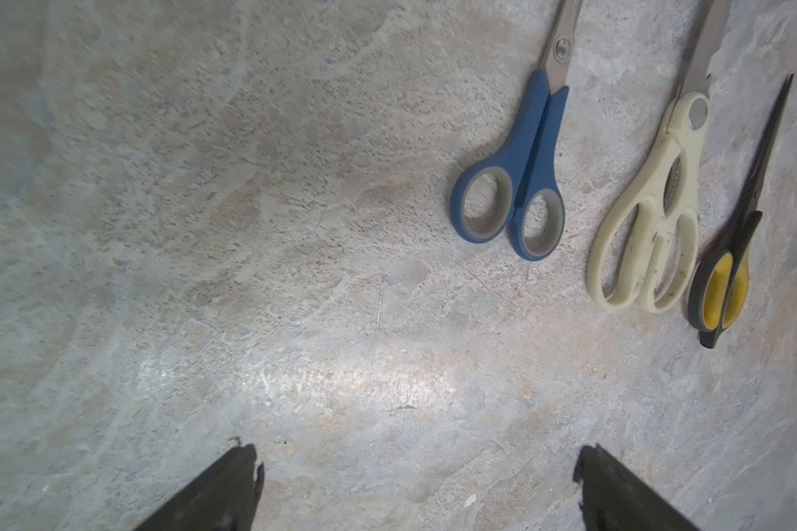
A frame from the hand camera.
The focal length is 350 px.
> How far left/right must the TCP travel to sit in line with the dark blue scissors? (Unit: m)
right: 0.046
> Tell me the horizontal and vertical moves to align the end effector with the broad bright blade located at (x=716, y=23). (Unit: m)
right: 0.161 and up: 0.113
> Need depth of the dark blue scissors from the camera. (Unit: m) Just the number.
0.159
> How big a vertical shift, in the end effector's frame, aims the gripper at the dark blue scissors? (Unit: m)
up: 0.055
